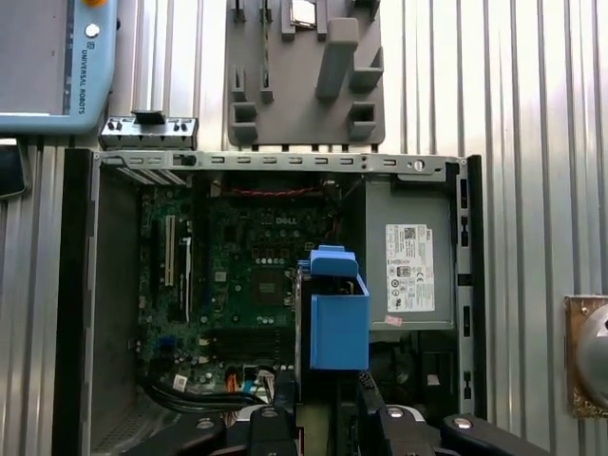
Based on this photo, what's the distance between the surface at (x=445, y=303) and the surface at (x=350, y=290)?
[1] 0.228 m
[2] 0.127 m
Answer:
[1] 0.228 m
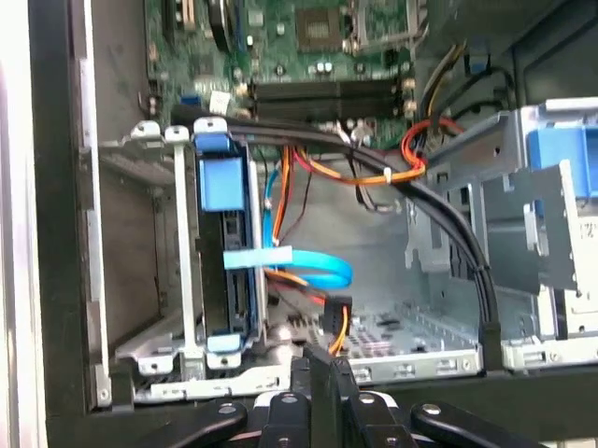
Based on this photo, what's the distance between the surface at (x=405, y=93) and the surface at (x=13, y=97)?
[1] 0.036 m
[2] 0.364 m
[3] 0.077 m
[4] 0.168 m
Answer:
[2] 0.364 m
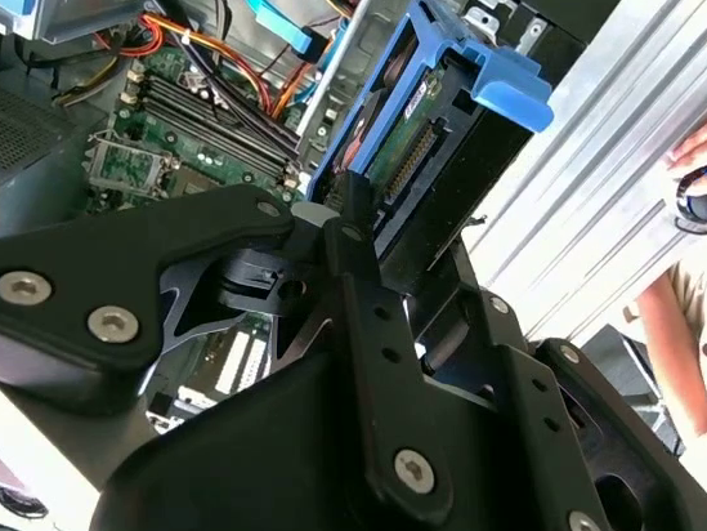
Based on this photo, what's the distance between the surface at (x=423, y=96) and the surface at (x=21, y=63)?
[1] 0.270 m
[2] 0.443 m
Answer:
[2] 0.443 m
